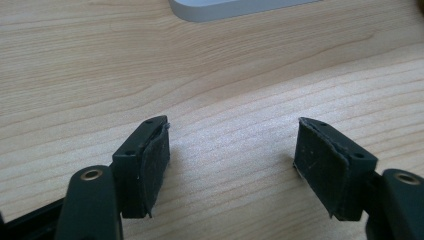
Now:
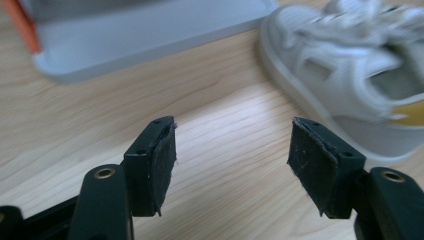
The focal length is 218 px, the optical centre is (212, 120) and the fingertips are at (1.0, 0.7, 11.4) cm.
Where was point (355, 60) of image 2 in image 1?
out of view
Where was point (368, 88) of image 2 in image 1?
out of view
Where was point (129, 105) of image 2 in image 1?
[267, 49]
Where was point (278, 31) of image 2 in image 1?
out of view
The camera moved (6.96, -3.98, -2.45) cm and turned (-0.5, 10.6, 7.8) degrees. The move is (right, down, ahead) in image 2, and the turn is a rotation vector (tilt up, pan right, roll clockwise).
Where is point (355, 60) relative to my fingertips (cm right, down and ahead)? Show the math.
Same point in image 1: out of view, so can't triangulate
Depth by eye ≈ 13.5 cm
Right of the camera = (x − centre x) × depth / focal length = (355 − 212) × 13.5 / 218 = 8.9 cm
Down from the camera = (y − centre y) × depth / focal length = (60 − 120) × 13.5 / 218 = -3.7 cm
From the fingertips = (right, down, depth) − fingertips = (8.9, -3.7, 13.5) − (1.0, 0.7, 11.4) = (7.9, -4.4, 2.1) cm
Between the fingers? no
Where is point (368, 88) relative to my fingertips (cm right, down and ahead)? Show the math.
Same point in image 1: out of view, so can't triangulate
Depth by eye ≈ 12.8 cm
Right of the camera = (x − centre x) × depth / focal length = (368 − 212) × 12.8 / 218 = 9.2 cm
Down from the camera = (y − centre y) × depth / focal length = (88 − 120) × 12.8 / 218 = -1.9 cm
From the fingertips = (right, down, depth) − fingertips = (9.2, -1.9, 12.8) − (1.0, 0.7, 11.4) = (8.2, -2.6, 1.4) cm
Between the fingers? no
